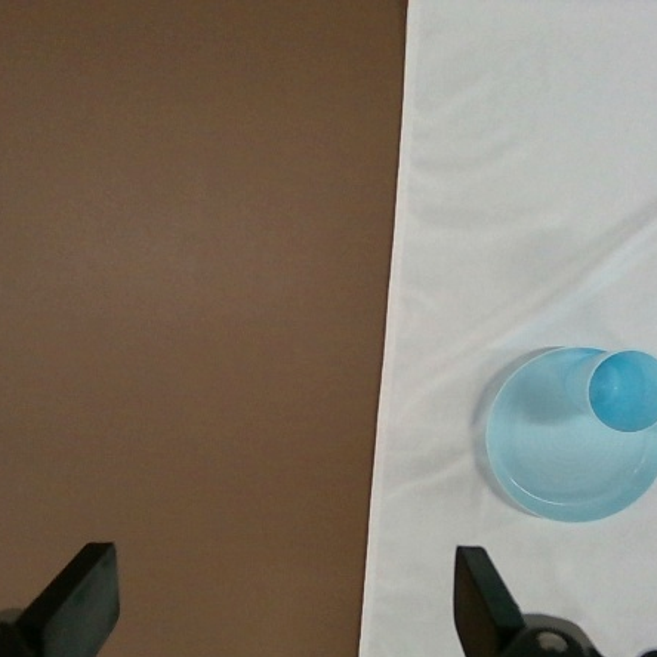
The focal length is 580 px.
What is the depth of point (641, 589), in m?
0.61
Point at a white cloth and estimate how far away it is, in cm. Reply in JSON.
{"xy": [594, 166], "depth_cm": 57.6}
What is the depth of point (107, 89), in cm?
60.1
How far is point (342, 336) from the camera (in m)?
0.61
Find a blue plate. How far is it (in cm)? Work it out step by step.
Pixel: (574, 469)
Endpoints: (511, 376), (632, 503)
Apparent span = √((632 − 511)² + (503 − 376)²) = 175 px
Real span ≈ 18.2 cm
Distance from the camera = focal length × real span / apparent span = 580 × 18.2 / 175 = 60.3 cm
